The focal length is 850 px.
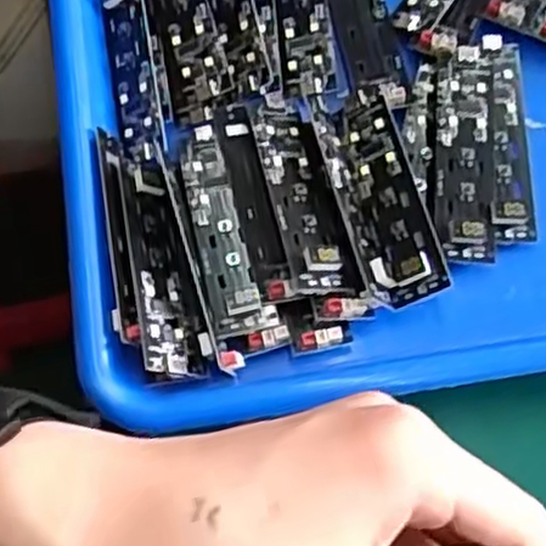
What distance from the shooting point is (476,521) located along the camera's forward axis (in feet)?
0.737

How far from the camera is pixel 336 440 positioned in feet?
0.722

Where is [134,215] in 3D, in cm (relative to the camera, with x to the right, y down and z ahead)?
(-5.4, -2.2, 33.1)

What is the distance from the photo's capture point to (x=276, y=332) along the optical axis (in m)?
0.317

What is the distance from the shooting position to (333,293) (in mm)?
313

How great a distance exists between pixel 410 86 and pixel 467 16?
0.042 metres

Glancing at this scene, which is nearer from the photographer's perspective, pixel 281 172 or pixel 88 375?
pixel 88 375

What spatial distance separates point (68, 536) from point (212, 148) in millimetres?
181

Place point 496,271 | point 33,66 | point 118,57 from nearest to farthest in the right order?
1. point 496,271
2. point 118,57
3. point 33,66

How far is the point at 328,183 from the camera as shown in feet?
1.087

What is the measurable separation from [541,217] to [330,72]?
106mm

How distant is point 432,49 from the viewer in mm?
366

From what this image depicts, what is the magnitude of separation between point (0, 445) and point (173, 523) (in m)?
0.057

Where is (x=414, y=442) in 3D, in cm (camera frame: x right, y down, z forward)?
(3.6, 4.4, 22.0)

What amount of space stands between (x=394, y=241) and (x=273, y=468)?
0.135 meters

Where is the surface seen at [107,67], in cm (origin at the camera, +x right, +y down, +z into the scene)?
(-7.2, -8.9, 37.2)

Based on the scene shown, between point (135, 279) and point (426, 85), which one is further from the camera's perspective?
point (426, 85)

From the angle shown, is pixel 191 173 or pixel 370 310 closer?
pixel 370 310

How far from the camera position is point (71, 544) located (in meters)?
0.218

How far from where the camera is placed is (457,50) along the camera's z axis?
36.3cm

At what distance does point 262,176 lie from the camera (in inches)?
13.23

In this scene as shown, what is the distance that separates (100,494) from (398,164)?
17.9 centimetres

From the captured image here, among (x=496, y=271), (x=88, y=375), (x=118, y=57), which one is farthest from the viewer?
(x=118, y=57)
